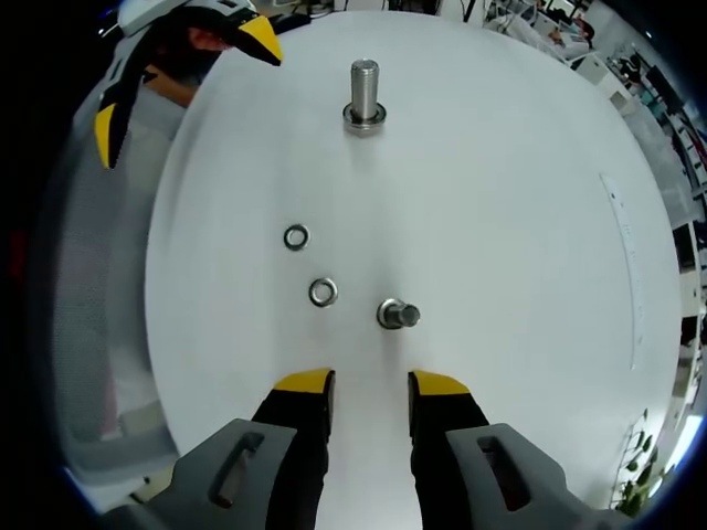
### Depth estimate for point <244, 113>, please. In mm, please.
185 mm.

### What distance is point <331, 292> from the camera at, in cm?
I'd estimate 15.2 cm.

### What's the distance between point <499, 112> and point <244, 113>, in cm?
Straight line: 28.3 cm.

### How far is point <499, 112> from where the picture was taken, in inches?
It's 7.4 in away.

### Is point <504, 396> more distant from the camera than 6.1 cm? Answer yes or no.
yes

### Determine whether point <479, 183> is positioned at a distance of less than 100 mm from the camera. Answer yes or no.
no

